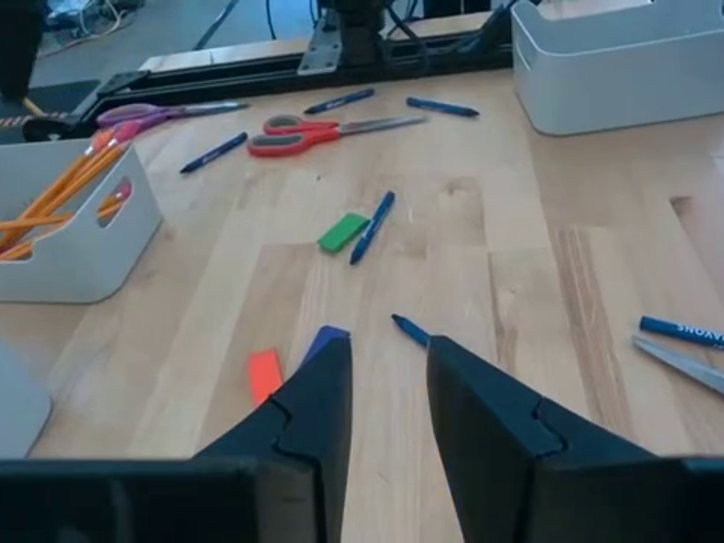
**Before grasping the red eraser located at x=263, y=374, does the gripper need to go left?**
Yes

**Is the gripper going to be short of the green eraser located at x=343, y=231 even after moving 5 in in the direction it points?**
Yes

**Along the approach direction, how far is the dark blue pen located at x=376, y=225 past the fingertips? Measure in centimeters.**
30.9 cm forward.

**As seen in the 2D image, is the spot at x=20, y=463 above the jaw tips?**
No.

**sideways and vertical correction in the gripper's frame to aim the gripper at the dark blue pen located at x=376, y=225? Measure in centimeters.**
Move the gripper 1.4 cm right and 4.6 cm down.

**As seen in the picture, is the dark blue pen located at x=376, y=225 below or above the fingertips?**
The dark blue pen located at x=376, y=225 appears above the fingertips in the picture.

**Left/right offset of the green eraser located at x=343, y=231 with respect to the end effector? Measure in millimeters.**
Probably 14 mm left.

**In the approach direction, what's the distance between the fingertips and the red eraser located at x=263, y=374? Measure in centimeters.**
Roughly 18.9 cm ahead of the tips.

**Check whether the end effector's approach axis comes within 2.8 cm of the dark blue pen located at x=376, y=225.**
No

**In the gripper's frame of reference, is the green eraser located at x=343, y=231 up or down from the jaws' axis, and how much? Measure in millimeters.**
The gripper's vertical error to the green eraser located at x=343, y=231, expressed in its own frame, is 51 mm down.

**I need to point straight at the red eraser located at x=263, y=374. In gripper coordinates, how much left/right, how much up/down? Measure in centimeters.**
In the gripper's own frame, pointing the fingers straight at the red eraser located at x=263, y=374 calls for a shift of 6.6 cm left and 11.9 cm down.

